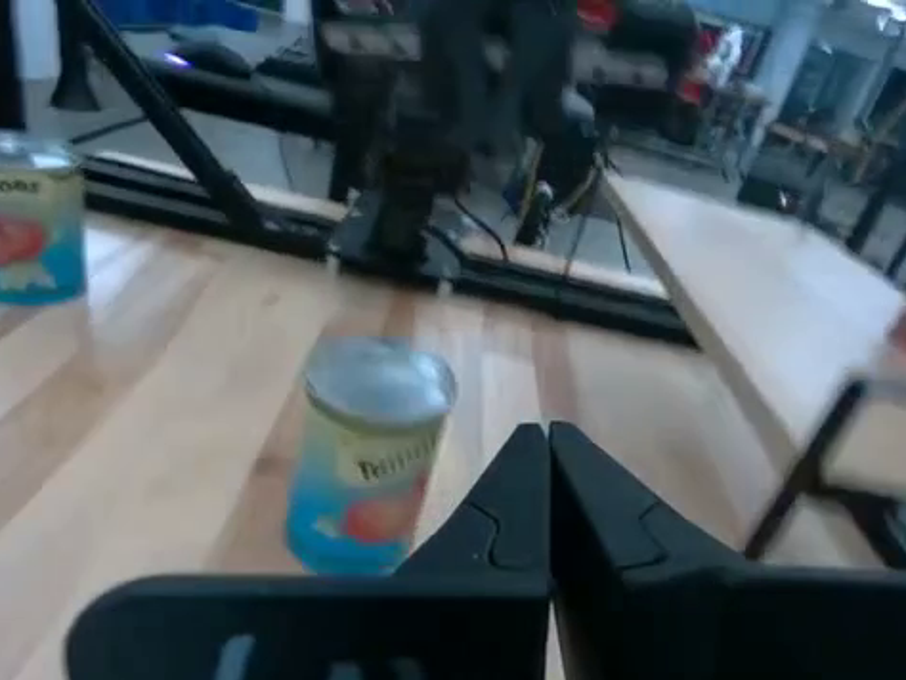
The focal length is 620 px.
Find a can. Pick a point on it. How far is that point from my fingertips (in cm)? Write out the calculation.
Where the fingertips would meet: pixel (537, 452), depth ≈ 10.9 cm
Can: pixel (379, 384), depth ≈ 26.5 cm
Forward = object depth - fingertip depth = 26.5 - 10.9 = 15.6 cm
Right of the fingertips ≈ -5.2 cm
Down from the fingertips ≈ -0.2 cm
Straight-line distance = √(forward² + right² + down²) = √(15.6² + (-5.2)² + (-0.2)²) = 16.4 cm
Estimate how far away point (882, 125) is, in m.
4.128
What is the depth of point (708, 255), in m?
0.389
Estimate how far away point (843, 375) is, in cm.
27.3
